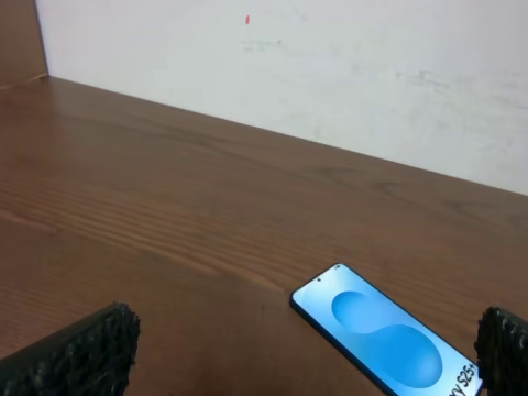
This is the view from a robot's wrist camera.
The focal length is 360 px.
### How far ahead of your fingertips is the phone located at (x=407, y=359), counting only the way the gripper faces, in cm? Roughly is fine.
13 cm.

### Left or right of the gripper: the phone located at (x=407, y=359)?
Right.

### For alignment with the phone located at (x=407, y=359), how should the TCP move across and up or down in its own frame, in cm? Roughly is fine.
Right by 8 cm; down by 16 cm.

